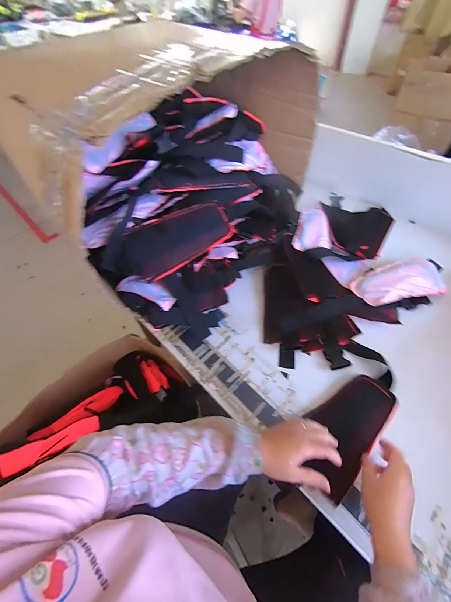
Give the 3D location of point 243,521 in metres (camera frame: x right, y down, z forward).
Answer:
(0.067, 0.846, 1.003)

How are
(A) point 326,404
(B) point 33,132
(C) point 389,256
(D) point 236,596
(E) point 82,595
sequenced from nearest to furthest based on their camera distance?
(E) point 82,595, (D) point 236,596, (B) point 33,132, (A) point 326,404, (C) point 389,256

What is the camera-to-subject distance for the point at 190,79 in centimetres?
38.9

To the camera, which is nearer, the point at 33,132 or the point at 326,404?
the point at 33,132

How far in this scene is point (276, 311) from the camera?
67.9cm

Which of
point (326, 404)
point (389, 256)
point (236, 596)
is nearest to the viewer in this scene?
point (236, 596)

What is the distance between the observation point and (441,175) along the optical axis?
79.7cm

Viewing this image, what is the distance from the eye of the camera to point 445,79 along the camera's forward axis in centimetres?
175.4

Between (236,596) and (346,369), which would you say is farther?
(346,369)

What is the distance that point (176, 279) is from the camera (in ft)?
2.067

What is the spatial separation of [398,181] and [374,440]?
818mm

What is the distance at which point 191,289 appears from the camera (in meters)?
0.649

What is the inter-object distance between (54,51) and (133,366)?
0.918 meters

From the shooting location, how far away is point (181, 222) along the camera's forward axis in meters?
0.607

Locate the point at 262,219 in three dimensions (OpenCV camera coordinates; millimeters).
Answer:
(109, -239, 766)

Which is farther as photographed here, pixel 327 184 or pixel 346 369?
pixel 327 184

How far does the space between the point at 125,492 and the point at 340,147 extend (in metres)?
1.109

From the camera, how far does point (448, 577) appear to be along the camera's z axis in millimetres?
396

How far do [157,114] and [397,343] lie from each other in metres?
0.843

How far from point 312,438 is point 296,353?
0.227 meters

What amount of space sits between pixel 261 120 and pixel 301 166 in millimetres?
176

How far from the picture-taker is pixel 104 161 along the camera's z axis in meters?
0.633

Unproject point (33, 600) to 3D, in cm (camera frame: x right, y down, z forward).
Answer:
(-12.3, 19.1, 16.7)
